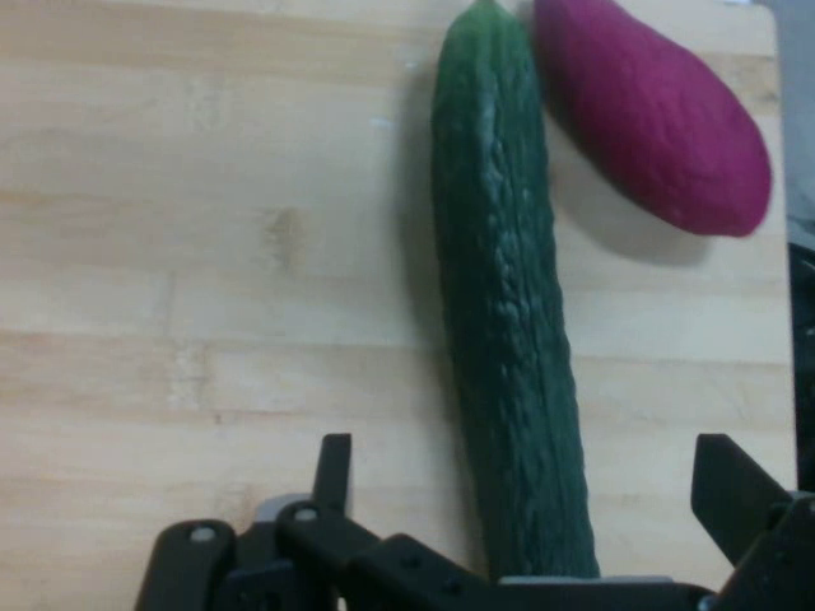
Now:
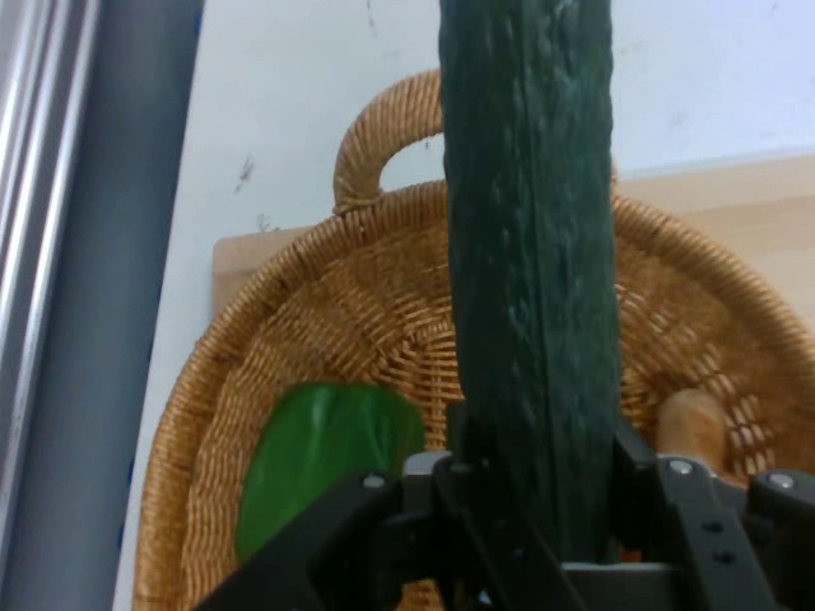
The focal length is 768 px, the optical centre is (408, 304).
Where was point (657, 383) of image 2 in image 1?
out of view
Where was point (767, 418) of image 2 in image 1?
out of view
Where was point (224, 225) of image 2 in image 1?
out of view
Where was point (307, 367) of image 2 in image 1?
out of view
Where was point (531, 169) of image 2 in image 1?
moved
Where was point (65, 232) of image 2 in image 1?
out of view
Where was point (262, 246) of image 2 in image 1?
out of view
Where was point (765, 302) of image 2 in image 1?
out of view
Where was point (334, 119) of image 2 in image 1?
out of view
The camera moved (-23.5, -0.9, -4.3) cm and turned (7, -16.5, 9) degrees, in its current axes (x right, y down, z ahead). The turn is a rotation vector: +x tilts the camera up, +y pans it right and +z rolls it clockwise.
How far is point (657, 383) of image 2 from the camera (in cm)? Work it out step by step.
In image 1: out of view, so can't triangulate
Depth ≈ 33.1 cm
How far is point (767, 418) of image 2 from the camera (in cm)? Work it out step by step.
In image 1: out of view, so can't triangulate
Depth ≈ 29.5 cm
